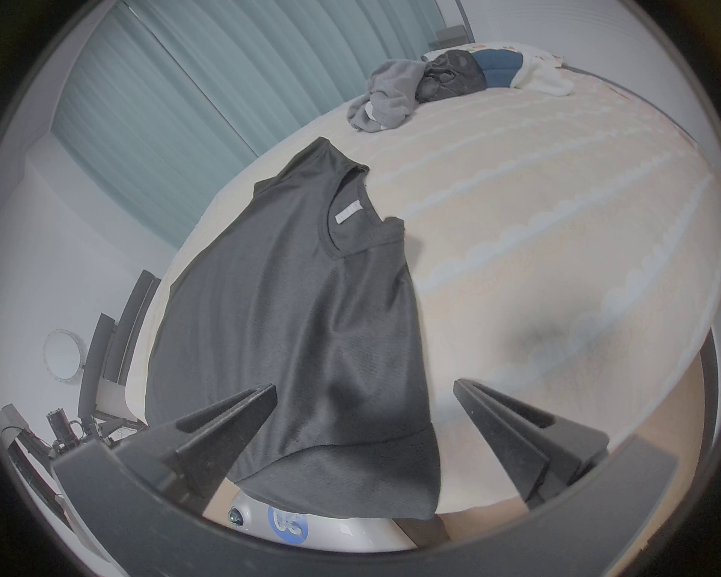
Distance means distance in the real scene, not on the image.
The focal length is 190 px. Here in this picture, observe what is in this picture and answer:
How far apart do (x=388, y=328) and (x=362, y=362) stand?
1.04 inches

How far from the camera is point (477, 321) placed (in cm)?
10.2

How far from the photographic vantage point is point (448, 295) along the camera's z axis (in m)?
0.12

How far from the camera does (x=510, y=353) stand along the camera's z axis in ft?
0.28

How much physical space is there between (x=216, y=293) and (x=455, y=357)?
0.33m

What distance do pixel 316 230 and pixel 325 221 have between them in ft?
0.05

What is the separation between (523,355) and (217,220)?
81.7 cm

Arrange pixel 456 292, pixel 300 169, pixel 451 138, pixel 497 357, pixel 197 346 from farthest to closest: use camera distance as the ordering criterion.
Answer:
pixel 300 169 > pixel 197 346 > pixel 451 138 > pixel 456 292 > pixel 497 357

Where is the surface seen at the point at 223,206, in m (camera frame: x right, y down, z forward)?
(-0.563, -0.341, 0.663)

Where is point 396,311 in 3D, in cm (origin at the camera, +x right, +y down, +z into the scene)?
(2.3, 1.4, 12.2)

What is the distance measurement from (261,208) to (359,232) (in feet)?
0.88

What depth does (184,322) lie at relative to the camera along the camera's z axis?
0.29m

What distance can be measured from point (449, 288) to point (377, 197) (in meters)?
0.13

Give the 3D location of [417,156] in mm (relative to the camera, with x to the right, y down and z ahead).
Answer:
(71, -166, 211)

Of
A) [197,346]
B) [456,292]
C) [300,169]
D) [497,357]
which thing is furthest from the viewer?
[300,169]

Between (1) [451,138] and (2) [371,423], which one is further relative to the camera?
(1) [451,138]

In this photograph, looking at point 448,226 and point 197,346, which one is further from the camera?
point 197,346

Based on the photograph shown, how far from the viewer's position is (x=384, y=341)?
11.5cm

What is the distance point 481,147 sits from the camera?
6.77 inches

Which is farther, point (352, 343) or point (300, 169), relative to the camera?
point (300, 169)

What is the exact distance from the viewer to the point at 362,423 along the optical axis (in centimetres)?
9.5

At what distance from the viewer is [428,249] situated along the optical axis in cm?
14.1

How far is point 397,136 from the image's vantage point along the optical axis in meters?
0.27
